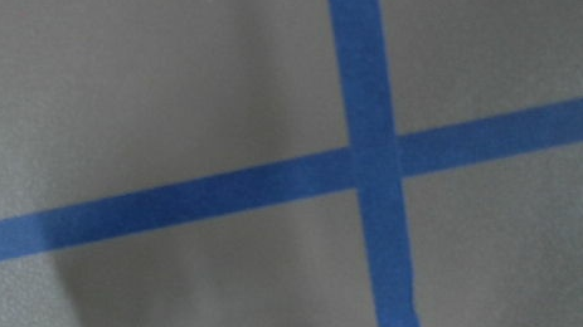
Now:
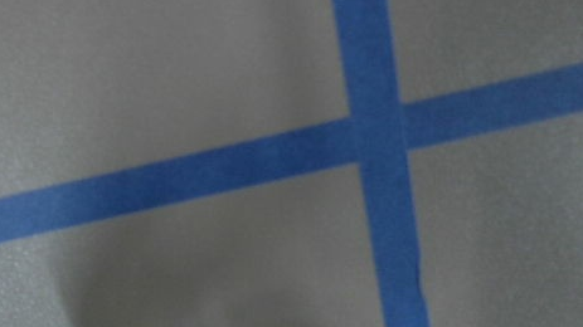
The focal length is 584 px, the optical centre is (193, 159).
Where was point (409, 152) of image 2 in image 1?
[404, 180]
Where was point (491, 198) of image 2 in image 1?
[479, 223]
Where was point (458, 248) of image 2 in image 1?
[449, 269]
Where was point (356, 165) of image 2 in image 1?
[355, 190]
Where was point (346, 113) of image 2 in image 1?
[346, 143]
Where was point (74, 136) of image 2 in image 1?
[96, 159]
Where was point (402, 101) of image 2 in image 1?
[397, 133]
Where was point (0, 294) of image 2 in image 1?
[21, 305]
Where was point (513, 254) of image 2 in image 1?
[499, 276]
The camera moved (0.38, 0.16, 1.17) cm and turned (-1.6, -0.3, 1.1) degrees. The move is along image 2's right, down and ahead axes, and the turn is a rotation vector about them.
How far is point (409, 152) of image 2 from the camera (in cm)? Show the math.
In image 1: (404, 180)
Lens distortion: small
Corrected for the turn = (404, 180) rotated by (1.6, 0.3, -1.1) degrees = (408, 160)
Parallax in y = 160 - 152 = 8 px, too small to triangulate
Estimated depth ≈ 13.9 cm
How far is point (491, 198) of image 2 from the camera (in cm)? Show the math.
In image 1: (479, 223)
Lens distortion: small
Corrected for the turn = (479, 223) rotated by (1.6, 0.3, -1.1) degrees = (483, 201)
Parallax in x = 483 - 491 = -8 px, too small to triangulate
Estimated depth ≈ 14.3 cm
